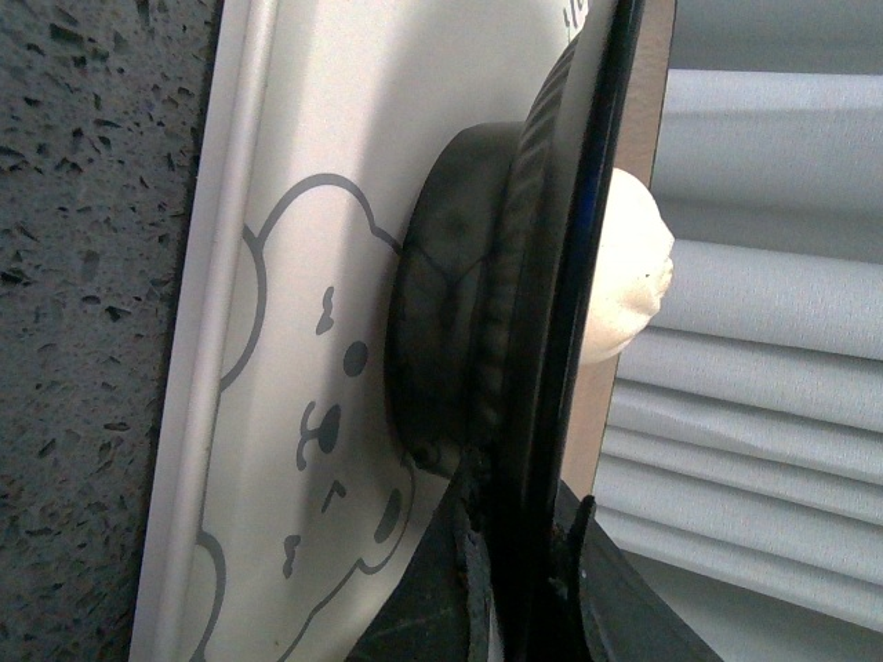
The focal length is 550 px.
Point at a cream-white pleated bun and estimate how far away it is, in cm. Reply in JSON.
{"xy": [632, 302], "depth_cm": 13.3}
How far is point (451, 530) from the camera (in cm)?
7.4
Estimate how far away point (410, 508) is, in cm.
18.6
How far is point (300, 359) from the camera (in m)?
0.11
